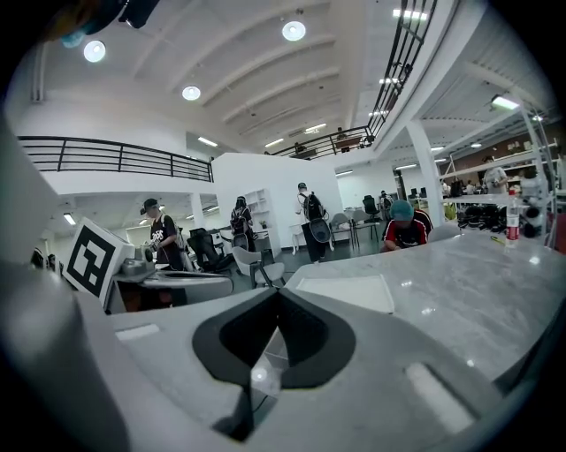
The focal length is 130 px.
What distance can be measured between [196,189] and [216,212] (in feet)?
8.51

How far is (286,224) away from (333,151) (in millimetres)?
3535

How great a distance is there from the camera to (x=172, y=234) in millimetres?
1397

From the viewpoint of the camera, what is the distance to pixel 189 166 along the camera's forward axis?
12.791ft

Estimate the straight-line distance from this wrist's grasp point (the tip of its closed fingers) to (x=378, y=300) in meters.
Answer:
0.28

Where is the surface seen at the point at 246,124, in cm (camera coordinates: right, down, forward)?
(-183.5, -520.5, 588.6)

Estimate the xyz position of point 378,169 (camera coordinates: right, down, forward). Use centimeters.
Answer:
(406.0, -228.9, 462.1)

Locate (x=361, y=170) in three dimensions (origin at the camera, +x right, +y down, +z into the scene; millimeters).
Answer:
(3321, -2214, 4876)

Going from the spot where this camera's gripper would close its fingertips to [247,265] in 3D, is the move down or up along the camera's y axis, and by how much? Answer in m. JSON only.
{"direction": "down", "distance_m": 0.355}

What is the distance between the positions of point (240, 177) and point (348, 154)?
3805 mm

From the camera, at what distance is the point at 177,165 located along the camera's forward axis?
3.33 metres

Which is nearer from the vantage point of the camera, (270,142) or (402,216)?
(402,216)

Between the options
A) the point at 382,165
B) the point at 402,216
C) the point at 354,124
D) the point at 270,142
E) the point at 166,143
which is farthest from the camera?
the point at 270,142

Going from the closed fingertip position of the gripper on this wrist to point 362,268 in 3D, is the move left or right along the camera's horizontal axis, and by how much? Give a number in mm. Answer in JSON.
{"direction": "right", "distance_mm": 363}

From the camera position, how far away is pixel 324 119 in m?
6.11

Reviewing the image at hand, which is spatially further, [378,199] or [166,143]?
[378,199]

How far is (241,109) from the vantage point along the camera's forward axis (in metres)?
4.88

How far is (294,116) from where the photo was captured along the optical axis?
578.8 centimetres

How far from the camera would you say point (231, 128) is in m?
6.00

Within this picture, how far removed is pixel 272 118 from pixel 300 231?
6.04 m

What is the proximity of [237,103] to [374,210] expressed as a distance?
742.6 centimetres

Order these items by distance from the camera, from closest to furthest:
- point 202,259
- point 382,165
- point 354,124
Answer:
1. point 202,259
2. point 382,165
3. point 354,124

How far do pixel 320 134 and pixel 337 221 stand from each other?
6130 mm

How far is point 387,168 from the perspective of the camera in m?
4.49

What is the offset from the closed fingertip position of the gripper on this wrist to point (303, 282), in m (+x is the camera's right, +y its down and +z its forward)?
(0.076, 0.133, 0.288)

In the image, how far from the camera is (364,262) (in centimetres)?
56.4

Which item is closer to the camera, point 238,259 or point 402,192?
point 238,259
